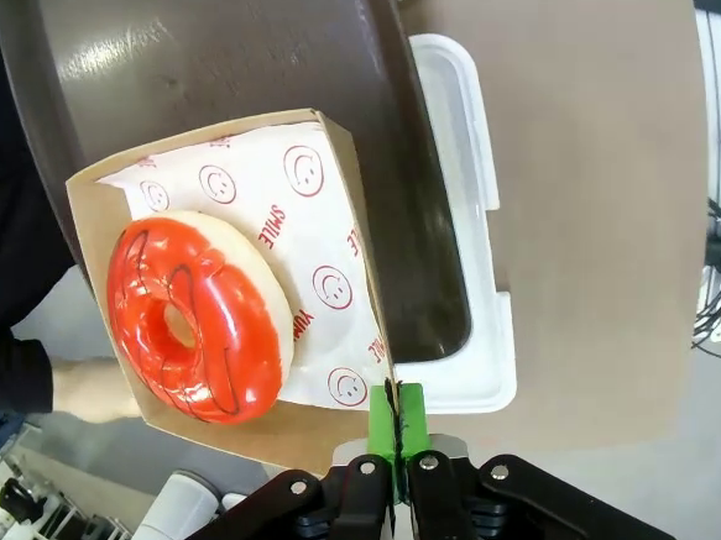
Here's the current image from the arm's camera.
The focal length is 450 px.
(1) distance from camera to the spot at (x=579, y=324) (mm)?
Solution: roughly 497 millimetres
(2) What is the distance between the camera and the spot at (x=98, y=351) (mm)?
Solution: roughly 2371 millimetres
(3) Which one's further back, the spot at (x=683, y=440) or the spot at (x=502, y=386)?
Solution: the spot at (x=683, y=440)
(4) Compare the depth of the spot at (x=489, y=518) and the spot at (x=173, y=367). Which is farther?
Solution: the spot at (x=173, y=367)
